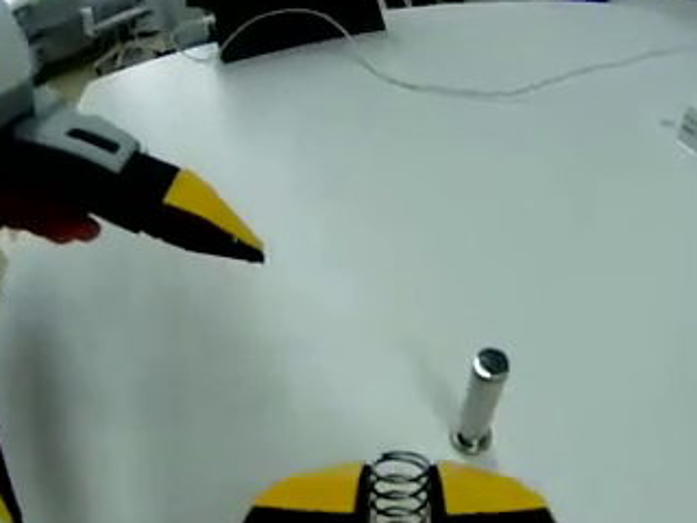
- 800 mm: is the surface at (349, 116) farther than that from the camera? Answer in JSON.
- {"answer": false}
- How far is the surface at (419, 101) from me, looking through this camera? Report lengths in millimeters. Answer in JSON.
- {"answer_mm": 400}
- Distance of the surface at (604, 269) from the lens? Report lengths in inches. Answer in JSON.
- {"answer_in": 9.2}
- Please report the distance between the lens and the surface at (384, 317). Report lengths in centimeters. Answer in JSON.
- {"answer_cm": 22.6}
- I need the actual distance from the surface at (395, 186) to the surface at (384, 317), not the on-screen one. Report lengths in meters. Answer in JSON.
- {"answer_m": 0.112}
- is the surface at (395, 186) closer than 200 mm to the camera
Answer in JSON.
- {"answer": false}
